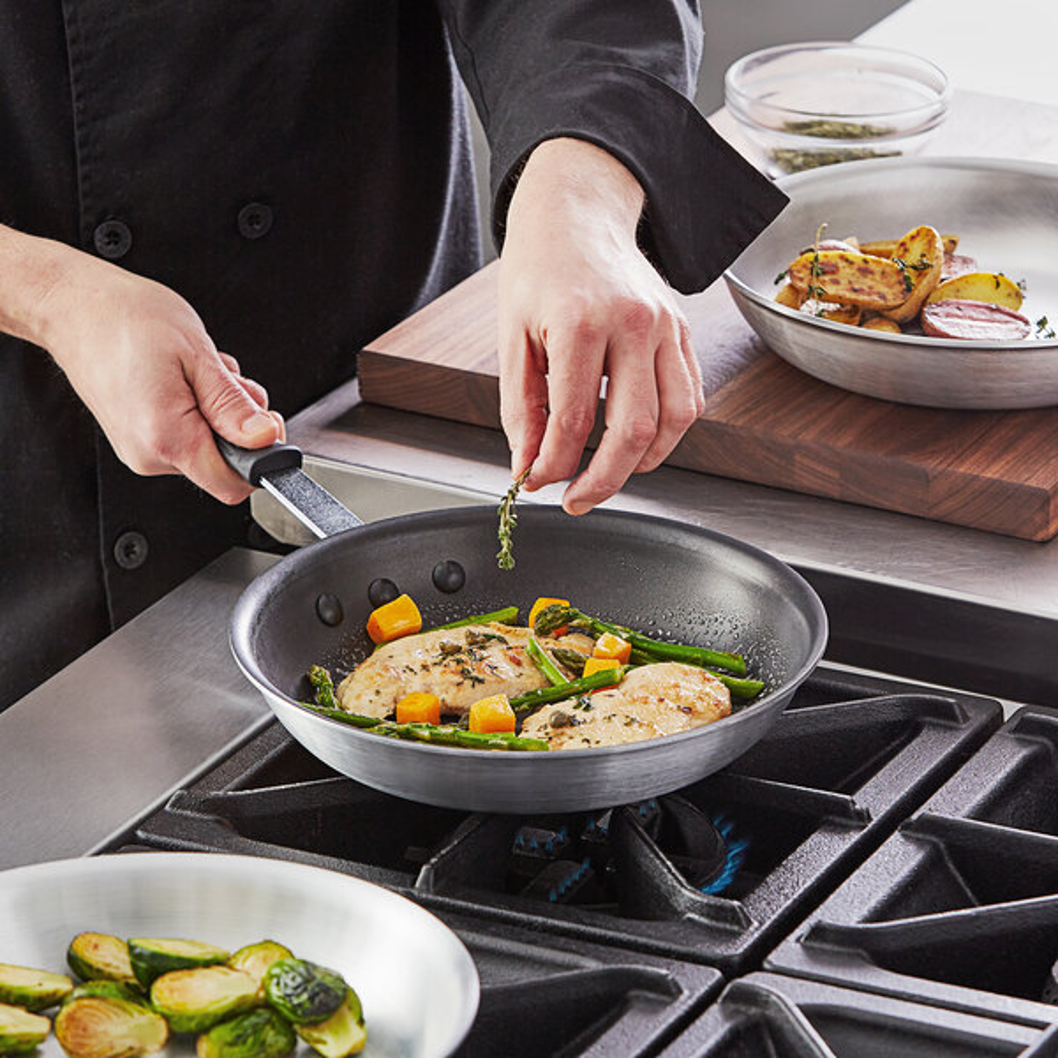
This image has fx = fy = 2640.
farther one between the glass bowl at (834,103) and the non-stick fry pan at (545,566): The glass bowl.
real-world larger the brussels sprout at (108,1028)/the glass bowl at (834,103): The glass bowl.
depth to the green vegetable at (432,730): 41.9 inches.
